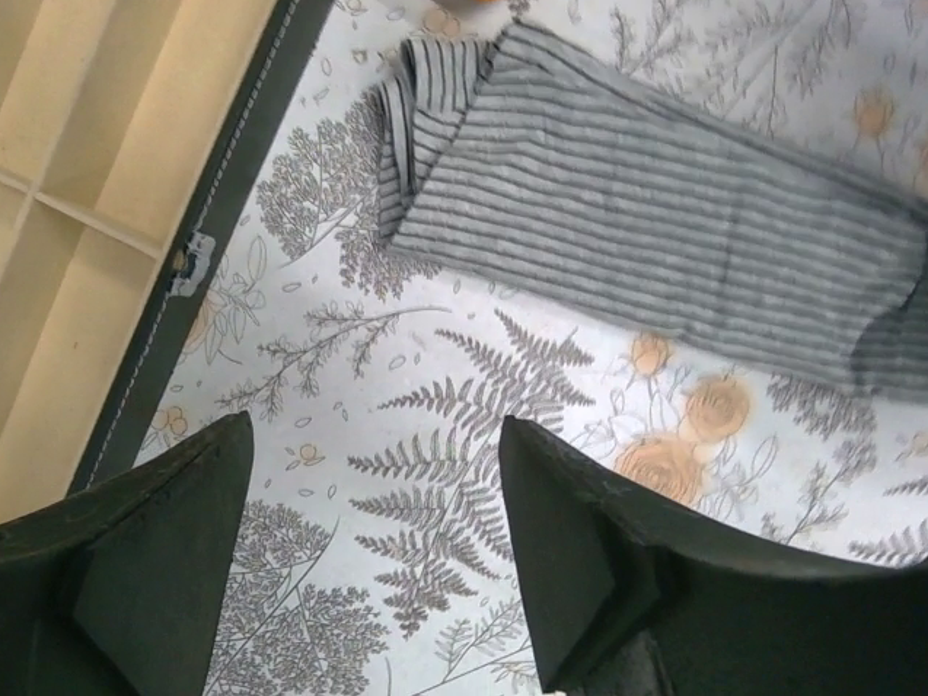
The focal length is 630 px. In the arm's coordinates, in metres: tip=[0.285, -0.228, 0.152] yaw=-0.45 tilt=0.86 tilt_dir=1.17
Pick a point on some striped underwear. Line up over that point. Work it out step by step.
Striped underwear: pixel (663, 203)
Going straight down, the gripper lands at: (391, 390)
Gap right in the picture ≈ 0.120 m
Gap up in the picture ≈ 0.085 m
Picture right, in the arm's axes = (cos(yaw), sin(yaw)) = (cos(-0.45), sin(-0.45)) = (0.900, -0.435)
Picture up, in the arm's axes = (-sin(yaw), cos(yaw)) = (0.435, 0.900)
Move = gap right × picture right + gap up × picture up = 0.120 × (0.900, -0.435) + 0.085 × (0.435, 0.900) = (0.145, 0.024) m
New position = tip + move = (0.285, -0.228) + (0.145, 0.024) = (0.430, -0.204) m
Distance to move = √(0.145² + 0.024²) = 0.147 m
Lined up already (within 0.02 m)? 0.147 ≥ 0.02, so no
